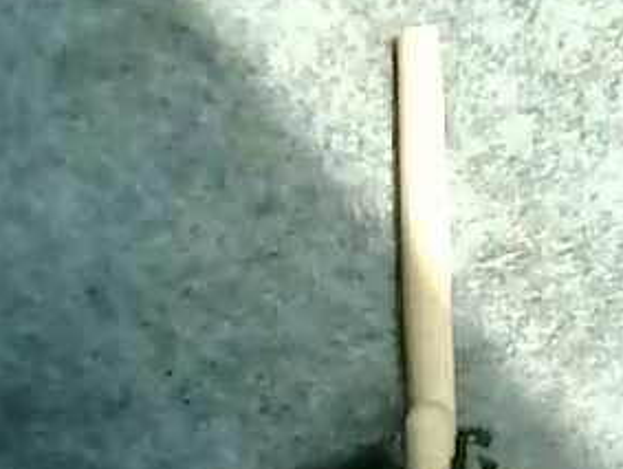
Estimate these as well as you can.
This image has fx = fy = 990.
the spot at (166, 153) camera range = 11.5 cm.
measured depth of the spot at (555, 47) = 11.7 cm.
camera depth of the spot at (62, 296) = 11.6 cm.
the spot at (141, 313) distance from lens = 11.7 cm.
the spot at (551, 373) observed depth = 12.2 cm.
